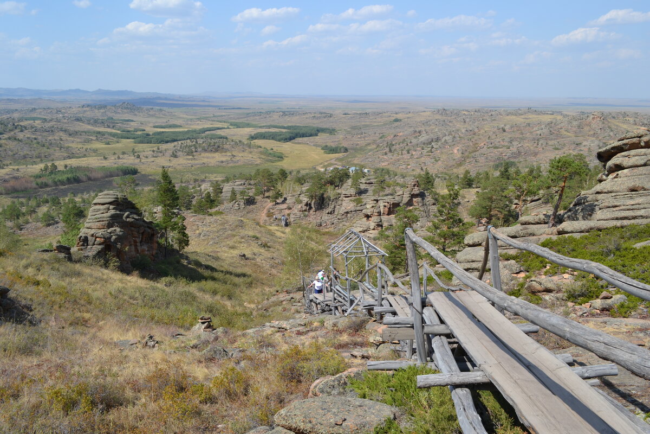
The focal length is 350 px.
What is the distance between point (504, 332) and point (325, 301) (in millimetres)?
14743

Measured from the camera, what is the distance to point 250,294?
28438 mm

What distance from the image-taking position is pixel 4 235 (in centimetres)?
3136

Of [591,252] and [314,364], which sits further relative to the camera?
[591,252]

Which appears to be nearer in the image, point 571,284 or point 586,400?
point 586,400

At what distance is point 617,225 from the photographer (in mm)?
19719

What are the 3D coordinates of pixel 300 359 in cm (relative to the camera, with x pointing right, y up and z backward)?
(-57, -328, -803)

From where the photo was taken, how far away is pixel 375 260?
34.6m

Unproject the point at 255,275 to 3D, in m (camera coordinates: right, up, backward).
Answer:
(-6.78, -5.72, -34.00)

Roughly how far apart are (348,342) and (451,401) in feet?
19.1

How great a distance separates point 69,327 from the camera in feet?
42.1

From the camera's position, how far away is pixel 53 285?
645 inches

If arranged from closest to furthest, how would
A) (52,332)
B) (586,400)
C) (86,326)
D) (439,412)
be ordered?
(586,400) < (439,412) < (52,332) < (86,326)

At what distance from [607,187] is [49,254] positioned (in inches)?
1401

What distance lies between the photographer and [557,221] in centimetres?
2716

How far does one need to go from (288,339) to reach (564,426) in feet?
31.7

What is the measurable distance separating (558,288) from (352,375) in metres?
11.2

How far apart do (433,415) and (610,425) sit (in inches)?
77.4

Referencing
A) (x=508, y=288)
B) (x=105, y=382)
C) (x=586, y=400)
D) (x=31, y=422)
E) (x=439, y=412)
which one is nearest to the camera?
(x=586, y=400)

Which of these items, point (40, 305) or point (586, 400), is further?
point (40, 305)

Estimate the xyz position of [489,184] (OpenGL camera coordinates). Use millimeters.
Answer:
(21755, 4251, -46062)

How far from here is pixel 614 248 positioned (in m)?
16.1

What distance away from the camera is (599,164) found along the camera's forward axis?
78312 millimetres
